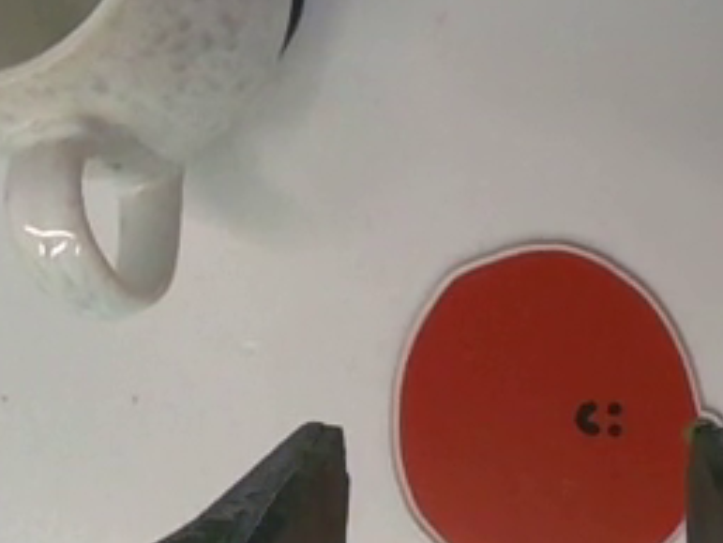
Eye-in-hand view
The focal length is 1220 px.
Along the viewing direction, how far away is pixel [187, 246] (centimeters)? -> 33.3 cm.
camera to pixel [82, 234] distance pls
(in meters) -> 0.256 m.
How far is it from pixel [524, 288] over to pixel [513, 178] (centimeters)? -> 2.9 cm.
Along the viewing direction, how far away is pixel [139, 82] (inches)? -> 10.3 in.
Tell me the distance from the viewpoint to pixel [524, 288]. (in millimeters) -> 309 mm.
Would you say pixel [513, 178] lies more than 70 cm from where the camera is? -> No.
